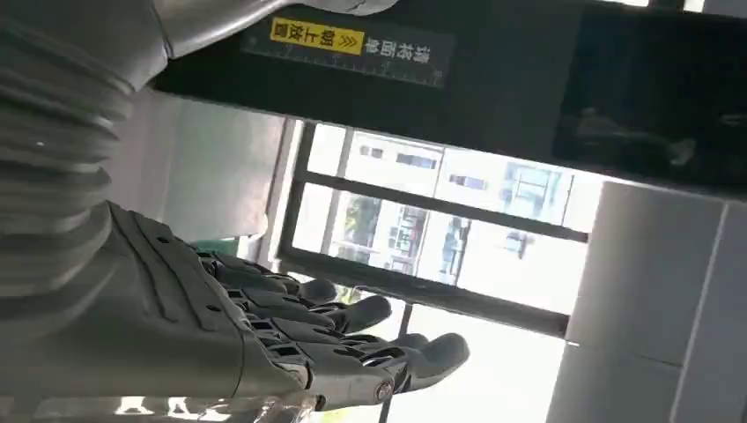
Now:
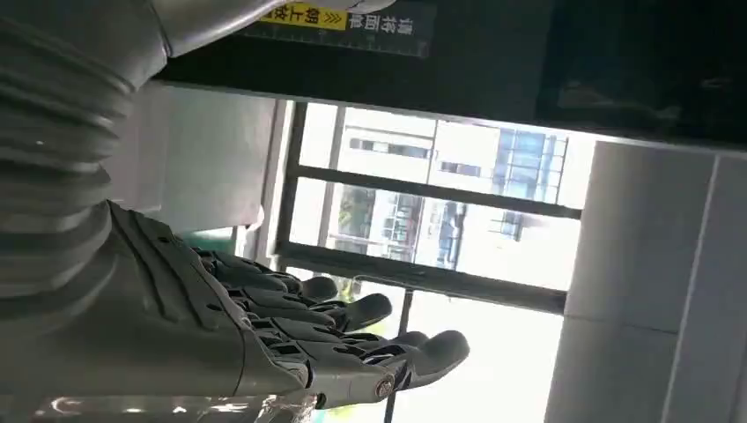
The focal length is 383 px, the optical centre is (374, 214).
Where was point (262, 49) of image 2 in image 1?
[273, 68]
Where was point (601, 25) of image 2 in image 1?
[624, 66]
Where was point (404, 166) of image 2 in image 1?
[412, 177]
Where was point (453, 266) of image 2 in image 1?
[454, 279]
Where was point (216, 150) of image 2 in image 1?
[222, 160]
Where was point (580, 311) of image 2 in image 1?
[582, 337]
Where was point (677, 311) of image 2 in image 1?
[681, 343]
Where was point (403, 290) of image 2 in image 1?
[402, 302]
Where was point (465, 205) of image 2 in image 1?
[470, 220]
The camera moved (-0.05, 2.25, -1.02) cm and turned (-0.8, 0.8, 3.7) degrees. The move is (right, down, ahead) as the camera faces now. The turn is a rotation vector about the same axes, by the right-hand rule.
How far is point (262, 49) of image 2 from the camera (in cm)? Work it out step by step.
Same point in image 1: (273, 68)
Lens distortion: small
With the camera's turn undone = (273, 68) rotated by (0.8, -0.8, -3.7) degrees = (257, 68)
Parallax in y = 68 − 49 = 19 px
Pixels from centre = 68 − 214 = -146 px
Depth = (focal length × move down − pixels from centre × move ahead) / parallax = (383 × 2.25 − (-146) × (-1.02)) / 19 = (861.75 − 148.92) / 19 = 712.83 / 19 = 37.5 cm
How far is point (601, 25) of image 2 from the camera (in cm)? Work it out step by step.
Same point in image 1: (624, 66)
Lens distortion: small
With the camera's turn undone = (624, 66) rotated by (0.8, -0.8, -3.7) degrees = (608, 46)
Parallax in y = 46 − 25 = 21 px
Pixels from centre = 46 − 214 = -168 px
Depth = (focal length × move down − pixels from centre × move ahead) / parallax = (383 × 2.25 − (-168) × (-1.02)) / 21 = (861.75 − 171.36) / 21 = 690.39 / 21 = 32.9 cm
